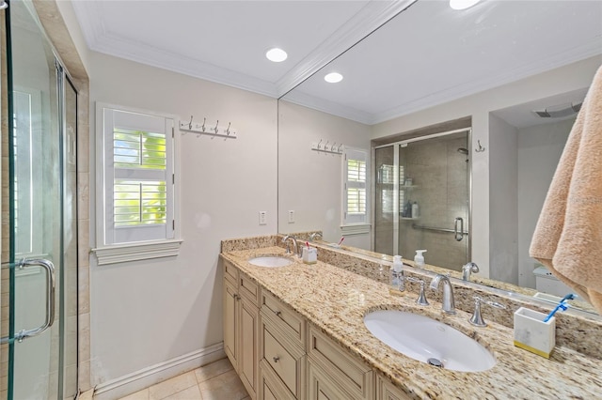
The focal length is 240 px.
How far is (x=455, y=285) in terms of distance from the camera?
1.08 metres

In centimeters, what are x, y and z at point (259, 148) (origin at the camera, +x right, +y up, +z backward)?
(-39, 47, -225)

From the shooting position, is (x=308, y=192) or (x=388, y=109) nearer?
(x=388, y=109)

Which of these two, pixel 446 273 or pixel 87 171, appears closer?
pixel 446 273

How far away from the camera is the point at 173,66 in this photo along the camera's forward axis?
6.02 feet

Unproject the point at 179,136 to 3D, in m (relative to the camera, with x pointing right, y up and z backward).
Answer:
(-0.92, 0.48, -1.85)

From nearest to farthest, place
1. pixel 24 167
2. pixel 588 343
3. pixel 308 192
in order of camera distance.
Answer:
pixel 588 343, pixel 24 167, pixel 308 192

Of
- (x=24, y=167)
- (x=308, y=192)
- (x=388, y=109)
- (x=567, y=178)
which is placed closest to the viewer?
(x=567, y=178)

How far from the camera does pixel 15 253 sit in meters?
0.96

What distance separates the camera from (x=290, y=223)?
7.54 feet

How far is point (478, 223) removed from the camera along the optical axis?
108 centimetres

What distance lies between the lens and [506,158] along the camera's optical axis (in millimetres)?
1004

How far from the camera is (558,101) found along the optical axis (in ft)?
2.81

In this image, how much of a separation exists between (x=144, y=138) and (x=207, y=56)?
0.77m

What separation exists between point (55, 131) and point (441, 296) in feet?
7.01

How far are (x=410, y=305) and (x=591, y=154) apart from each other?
0.84m

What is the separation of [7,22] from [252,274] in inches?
59.1

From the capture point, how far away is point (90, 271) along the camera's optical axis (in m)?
1.58

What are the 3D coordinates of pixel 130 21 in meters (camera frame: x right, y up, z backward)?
(-1.04, 1.09, -1.48)

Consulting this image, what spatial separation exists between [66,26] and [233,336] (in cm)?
202

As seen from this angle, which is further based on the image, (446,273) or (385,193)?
(385,193)

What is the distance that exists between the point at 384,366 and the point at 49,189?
5.56 ft

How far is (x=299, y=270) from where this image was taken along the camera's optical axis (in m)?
1.63
